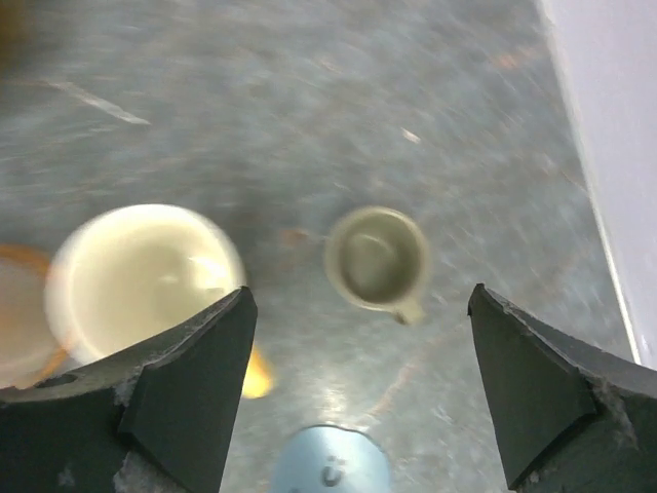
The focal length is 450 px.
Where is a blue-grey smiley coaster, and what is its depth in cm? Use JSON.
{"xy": [332, 459], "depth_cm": 31.4}
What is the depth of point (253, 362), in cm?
22.4
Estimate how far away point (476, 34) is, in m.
0.38
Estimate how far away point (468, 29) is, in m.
0.38
